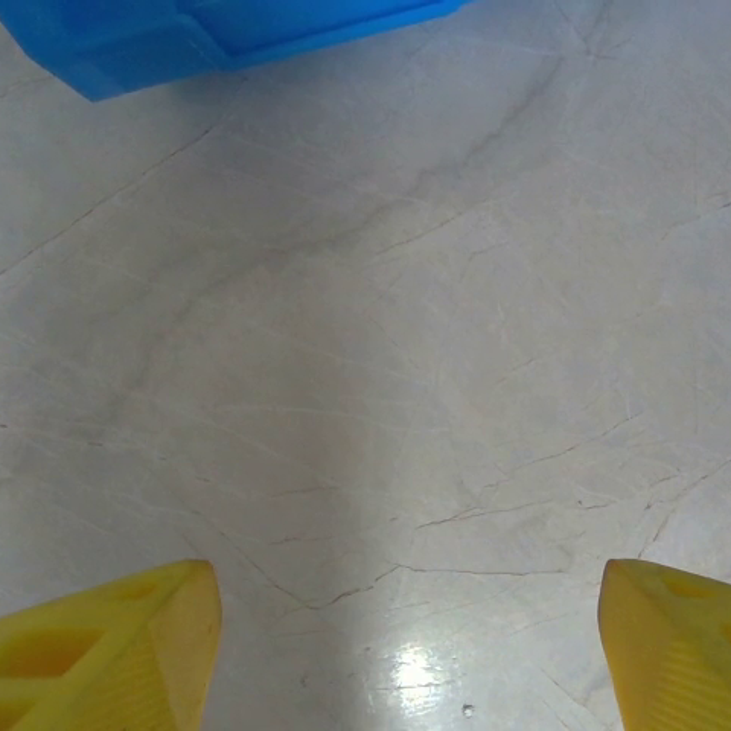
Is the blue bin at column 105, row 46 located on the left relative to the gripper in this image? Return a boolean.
True

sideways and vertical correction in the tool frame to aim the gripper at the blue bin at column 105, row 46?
Left by 7.5 centimetres, up by 8.0 centimetres.

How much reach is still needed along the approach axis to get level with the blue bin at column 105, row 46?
9.9 centimetres.

